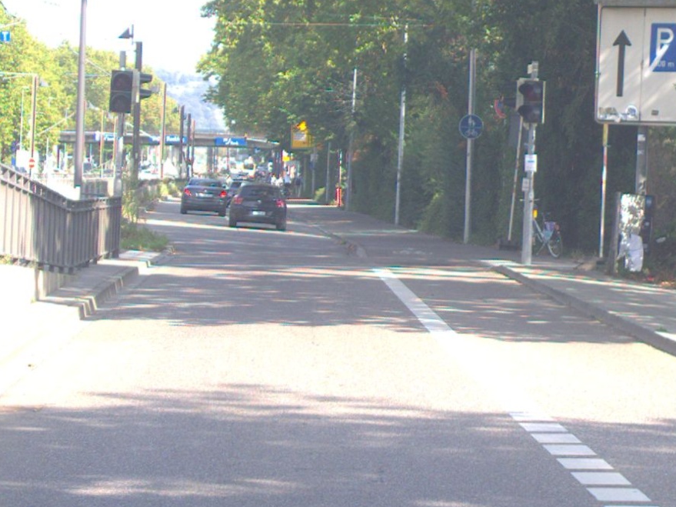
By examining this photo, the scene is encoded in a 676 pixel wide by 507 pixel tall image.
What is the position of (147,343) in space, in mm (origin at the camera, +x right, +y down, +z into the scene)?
(-1575, 740, 21797)

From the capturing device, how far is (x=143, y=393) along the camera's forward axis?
17122mm

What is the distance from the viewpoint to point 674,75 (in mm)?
39427

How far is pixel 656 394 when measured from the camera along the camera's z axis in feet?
58.6

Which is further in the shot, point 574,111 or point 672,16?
point 574,111

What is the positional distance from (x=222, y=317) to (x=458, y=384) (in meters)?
7.62

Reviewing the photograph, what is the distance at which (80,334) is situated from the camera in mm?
22791

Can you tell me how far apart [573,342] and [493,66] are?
45439 mm

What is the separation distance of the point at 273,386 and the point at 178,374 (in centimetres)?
106

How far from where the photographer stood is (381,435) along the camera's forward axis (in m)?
14.7

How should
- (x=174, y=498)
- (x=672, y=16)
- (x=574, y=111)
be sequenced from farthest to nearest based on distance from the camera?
(x=574, y=111)
(x=672, y=16)
(x=174, y=498)

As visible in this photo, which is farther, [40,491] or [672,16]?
[672,16]

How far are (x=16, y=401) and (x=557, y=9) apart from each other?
109 feet

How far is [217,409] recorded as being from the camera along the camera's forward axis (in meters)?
16.3

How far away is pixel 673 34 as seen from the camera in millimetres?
39426

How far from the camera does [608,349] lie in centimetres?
2188

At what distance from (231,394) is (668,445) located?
148 inches

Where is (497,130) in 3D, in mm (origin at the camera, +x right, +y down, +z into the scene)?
(3953, -3018, 65095)

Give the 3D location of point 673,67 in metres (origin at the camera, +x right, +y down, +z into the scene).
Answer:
(5.02, -2.76, 39.43)

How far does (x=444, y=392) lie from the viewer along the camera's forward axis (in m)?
17.7

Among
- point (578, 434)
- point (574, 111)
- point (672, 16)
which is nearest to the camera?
point (578, 434)

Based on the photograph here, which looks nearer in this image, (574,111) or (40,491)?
(40,491)

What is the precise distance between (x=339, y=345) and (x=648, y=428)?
6.76 m
